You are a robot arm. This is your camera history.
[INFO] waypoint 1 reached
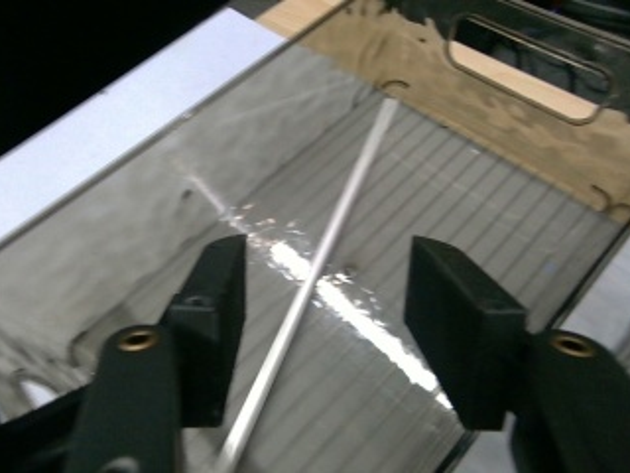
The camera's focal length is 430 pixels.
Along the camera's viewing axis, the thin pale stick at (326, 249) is 22.3 cm out.
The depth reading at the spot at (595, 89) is 21.4 cm.
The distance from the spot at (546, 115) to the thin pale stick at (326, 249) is 13.5 cm.
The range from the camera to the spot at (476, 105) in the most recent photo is 25.4 cm.
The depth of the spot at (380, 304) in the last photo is 20.8 cm.
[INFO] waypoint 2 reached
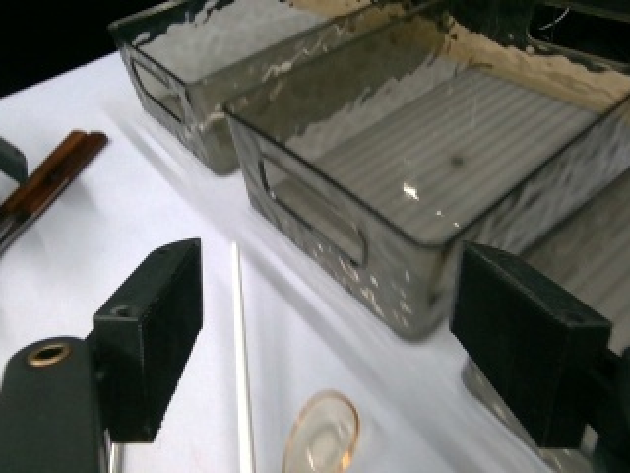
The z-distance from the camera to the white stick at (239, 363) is 21.3 cm.
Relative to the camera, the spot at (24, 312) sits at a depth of 25.0 cm.
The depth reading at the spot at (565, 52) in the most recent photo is 33.5 cm.
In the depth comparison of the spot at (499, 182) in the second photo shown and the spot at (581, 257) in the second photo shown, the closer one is the spot at (581, 257) in the second photo shown.
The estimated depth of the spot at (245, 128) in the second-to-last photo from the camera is 21.1 cm.
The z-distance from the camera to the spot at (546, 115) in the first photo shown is 23.2 cm.
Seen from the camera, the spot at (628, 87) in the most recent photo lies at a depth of 31.3 cm.
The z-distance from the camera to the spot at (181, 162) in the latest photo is 33.5 cm.
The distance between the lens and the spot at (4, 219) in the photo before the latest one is 24.2 cm.
